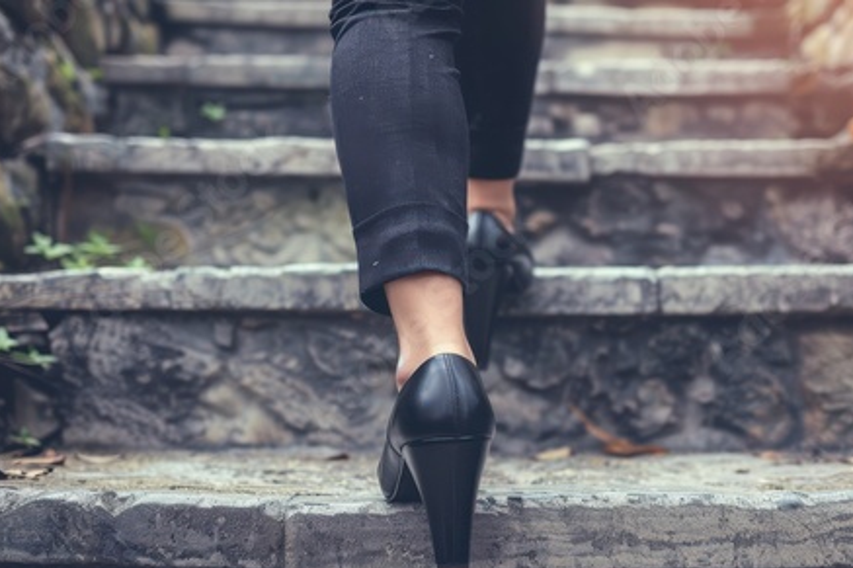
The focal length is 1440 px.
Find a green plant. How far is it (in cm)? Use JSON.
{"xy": [81, 252], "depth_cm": 149.6}
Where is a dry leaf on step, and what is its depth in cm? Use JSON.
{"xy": [613, 440], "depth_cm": 133.6}
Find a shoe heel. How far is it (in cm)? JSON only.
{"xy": [447, 494], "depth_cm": 101.0}
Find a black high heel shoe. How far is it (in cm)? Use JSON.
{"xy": [440, 451], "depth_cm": 101.1}
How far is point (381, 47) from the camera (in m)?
1.04
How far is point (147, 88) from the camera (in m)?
1.83
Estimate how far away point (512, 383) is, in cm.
134.5
